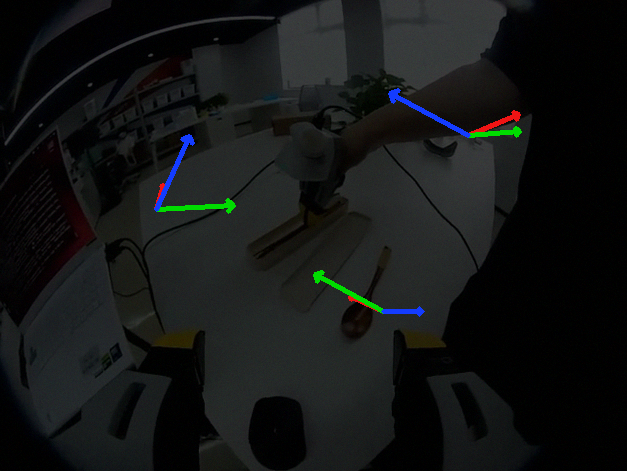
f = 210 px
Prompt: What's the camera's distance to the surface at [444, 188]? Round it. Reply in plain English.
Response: Approximately 0.51 meters.

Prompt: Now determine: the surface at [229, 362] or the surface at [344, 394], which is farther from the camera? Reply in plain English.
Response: The surface at [229, 362], I'd say.

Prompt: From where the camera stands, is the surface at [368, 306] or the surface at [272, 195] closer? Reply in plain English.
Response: Closer: the surface at [368, 306]

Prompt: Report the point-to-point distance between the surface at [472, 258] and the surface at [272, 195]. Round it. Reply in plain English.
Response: About 0.49 meters apart.

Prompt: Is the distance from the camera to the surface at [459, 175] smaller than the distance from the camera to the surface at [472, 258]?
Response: No.

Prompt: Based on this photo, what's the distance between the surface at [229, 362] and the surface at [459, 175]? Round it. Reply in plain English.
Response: Best guess: 0.86 meters.

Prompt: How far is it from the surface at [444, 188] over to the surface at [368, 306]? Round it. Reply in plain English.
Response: Around 0.47 meters.

